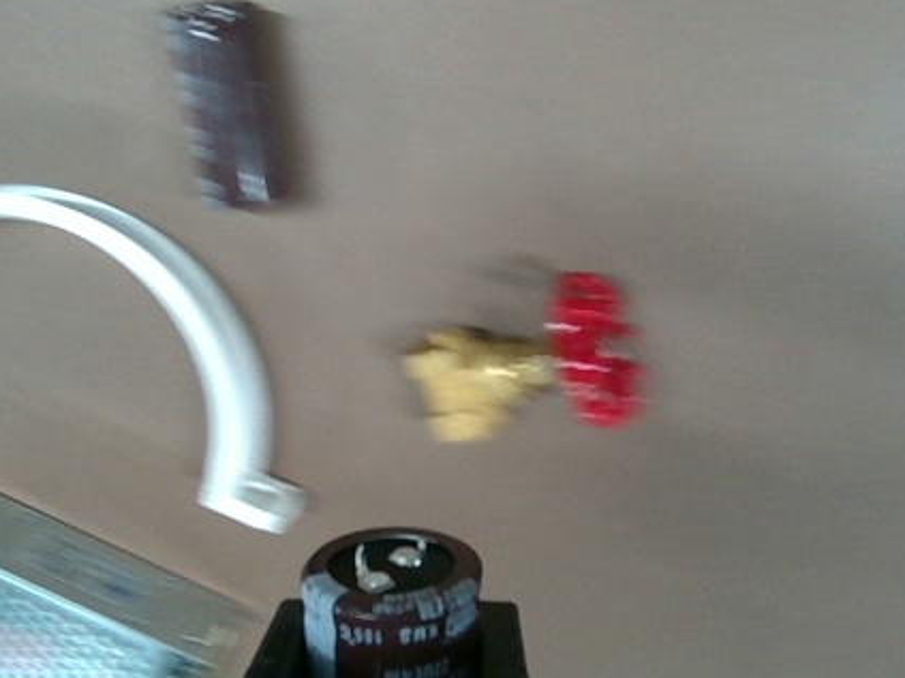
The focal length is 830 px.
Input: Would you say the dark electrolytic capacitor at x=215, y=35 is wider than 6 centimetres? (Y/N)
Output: N
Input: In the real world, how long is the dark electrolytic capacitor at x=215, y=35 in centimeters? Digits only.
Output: 6.2
